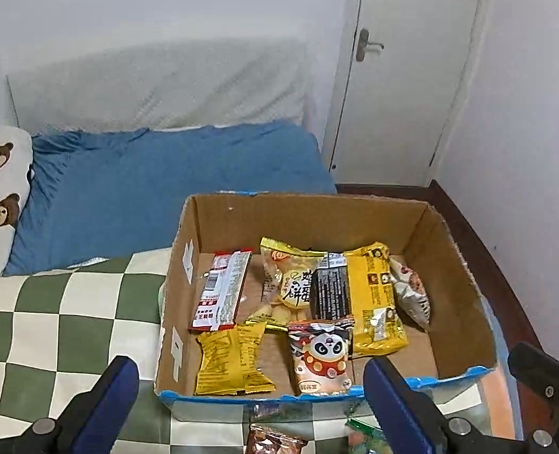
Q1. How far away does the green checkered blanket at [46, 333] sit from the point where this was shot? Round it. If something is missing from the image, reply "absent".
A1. 30 cm

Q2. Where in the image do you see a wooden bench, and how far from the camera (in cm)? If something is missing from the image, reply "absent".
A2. absent

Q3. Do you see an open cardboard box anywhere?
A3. yes

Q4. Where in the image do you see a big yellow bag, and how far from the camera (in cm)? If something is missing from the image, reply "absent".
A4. [375, 296], 38 cm

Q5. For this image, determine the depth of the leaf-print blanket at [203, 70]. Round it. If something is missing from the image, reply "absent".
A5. absent

